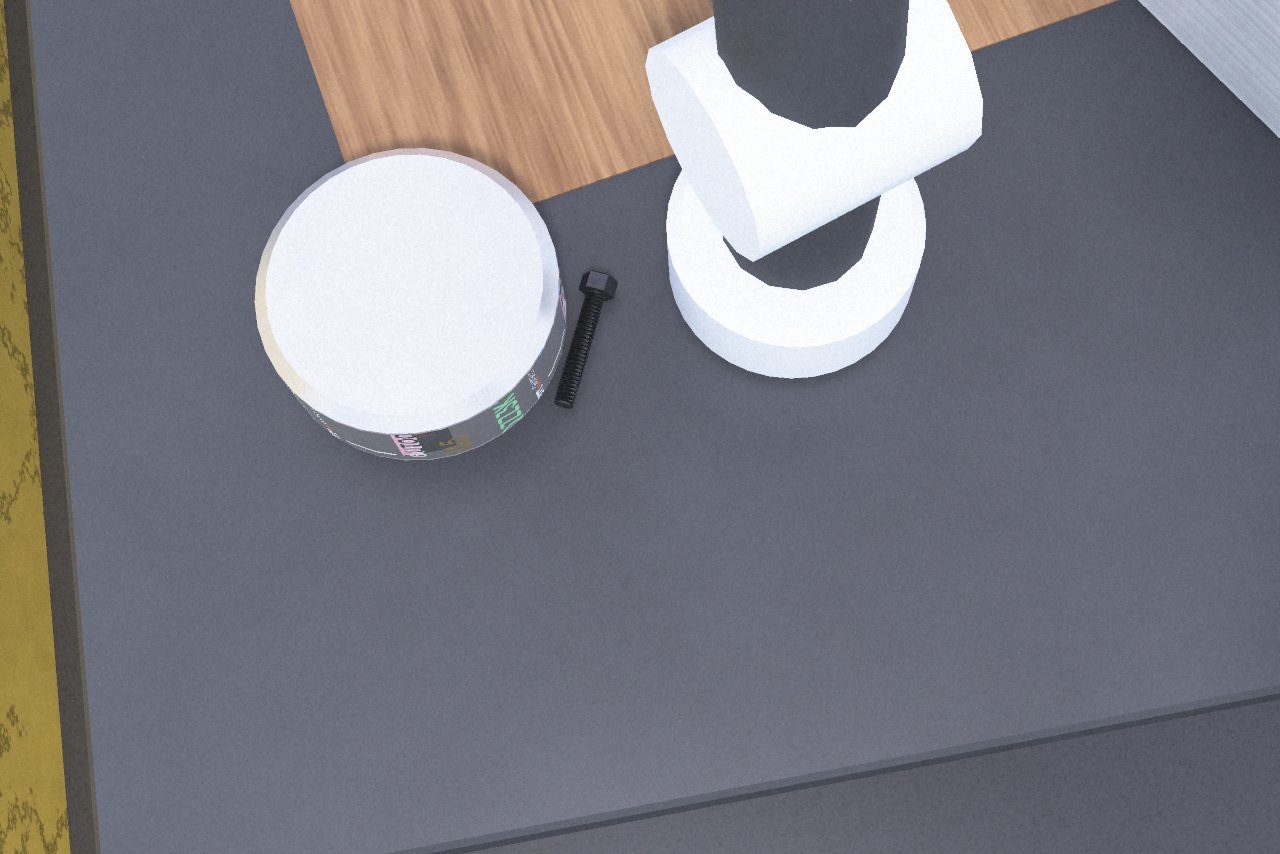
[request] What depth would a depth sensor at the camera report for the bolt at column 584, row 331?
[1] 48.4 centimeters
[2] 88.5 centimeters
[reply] 1
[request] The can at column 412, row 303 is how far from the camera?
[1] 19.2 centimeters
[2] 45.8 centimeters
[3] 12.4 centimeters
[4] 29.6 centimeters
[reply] 2
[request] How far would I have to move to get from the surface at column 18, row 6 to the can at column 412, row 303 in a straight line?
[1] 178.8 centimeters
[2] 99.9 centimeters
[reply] 2
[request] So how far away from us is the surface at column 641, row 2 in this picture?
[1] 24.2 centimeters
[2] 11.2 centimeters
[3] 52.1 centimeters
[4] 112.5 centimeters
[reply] 3
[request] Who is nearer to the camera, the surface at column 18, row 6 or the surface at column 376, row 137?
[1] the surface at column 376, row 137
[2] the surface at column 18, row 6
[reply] 1
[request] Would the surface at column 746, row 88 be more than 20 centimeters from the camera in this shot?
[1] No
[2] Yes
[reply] 2
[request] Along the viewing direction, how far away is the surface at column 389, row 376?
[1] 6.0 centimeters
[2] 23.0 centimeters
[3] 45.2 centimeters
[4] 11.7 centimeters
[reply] 3
